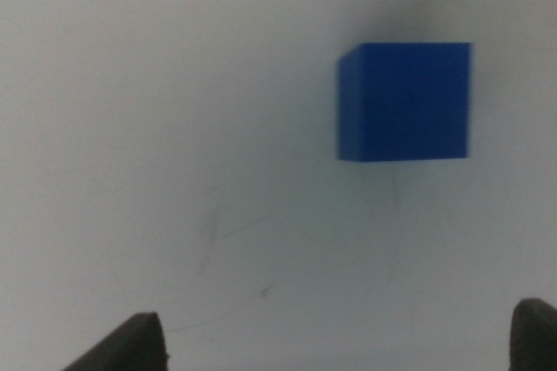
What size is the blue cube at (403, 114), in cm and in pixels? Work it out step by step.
Physical span ~ 4.9 cm
Edges: (403, 43), (403, 160)
Span in pixels = 160 - 43 = 117 px
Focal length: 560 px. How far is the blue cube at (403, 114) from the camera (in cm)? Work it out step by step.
Depth = focal length * physical span / span in pixels = 560 * 4.9 / 117 = 23.5 cm
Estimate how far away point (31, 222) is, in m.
0.274
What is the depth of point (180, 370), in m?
0.292
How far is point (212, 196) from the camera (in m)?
0.287
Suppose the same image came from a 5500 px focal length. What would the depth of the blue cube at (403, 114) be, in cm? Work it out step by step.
Depth = focal length * physical span / span in pixels = 5500 * 4.9 / 117 = 230.3 cm
